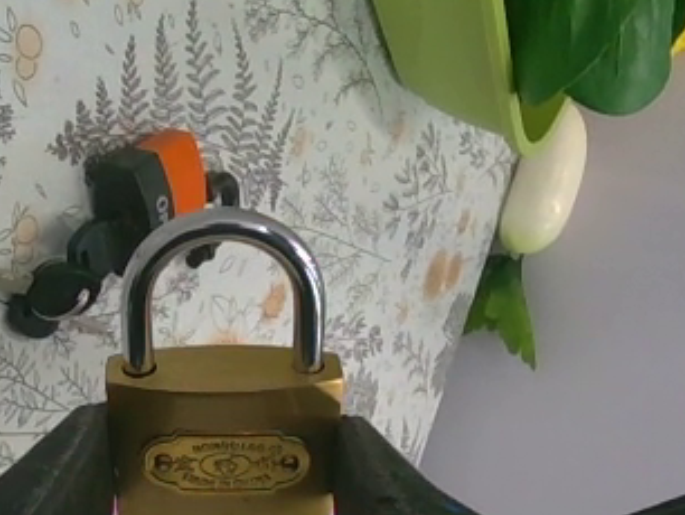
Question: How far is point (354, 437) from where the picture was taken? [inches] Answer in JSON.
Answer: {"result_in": 5}

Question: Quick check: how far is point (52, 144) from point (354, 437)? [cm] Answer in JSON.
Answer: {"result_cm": 19}

